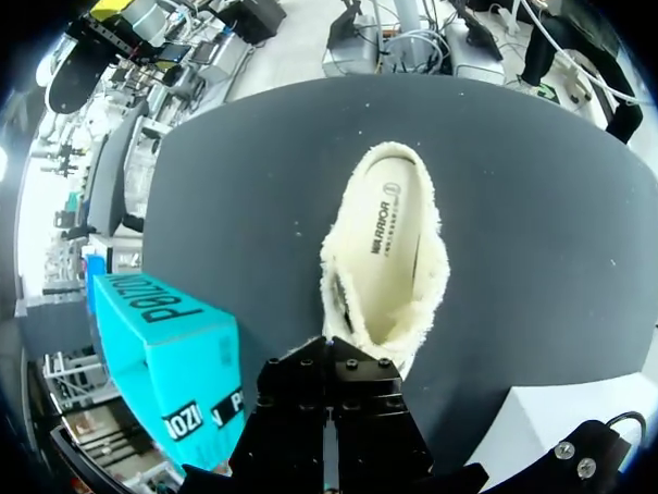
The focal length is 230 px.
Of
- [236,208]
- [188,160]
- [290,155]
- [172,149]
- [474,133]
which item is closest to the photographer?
[474,133]

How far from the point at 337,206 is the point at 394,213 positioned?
74 mm

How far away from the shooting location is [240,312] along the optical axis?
0.312 meters

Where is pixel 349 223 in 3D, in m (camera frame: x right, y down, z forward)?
(0.017, -0.019, 0.183)

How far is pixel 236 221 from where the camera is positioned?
1.051ft

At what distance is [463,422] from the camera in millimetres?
187

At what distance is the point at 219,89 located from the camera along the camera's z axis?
1359mm

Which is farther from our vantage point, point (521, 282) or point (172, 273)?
point (172, 273)

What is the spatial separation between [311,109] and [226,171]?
0.549ft

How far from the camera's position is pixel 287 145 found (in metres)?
0.292

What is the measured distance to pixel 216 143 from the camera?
1.164ft

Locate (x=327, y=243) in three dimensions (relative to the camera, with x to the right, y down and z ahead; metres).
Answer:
(-0.001, -0.003, 0.162)

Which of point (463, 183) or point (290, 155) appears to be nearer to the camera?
point (463, 183)

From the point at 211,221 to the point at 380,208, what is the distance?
274mm

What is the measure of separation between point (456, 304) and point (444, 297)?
0.051ft

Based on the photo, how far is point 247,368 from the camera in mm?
307

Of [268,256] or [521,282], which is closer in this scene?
[521,282]

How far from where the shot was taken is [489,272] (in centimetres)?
19.5

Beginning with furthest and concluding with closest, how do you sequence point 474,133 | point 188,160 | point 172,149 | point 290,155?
1. point 172,149
2. point 188,160
3. point 290,155
4. point 474,133

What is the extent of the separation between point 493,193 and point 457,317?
138 mm

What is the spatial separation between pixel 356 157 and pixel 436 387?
11.26 inches

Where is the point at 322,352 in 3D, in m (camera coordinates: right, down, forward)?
(-0.003, 0.046, 0.095)

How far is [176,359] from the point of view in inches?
8.12
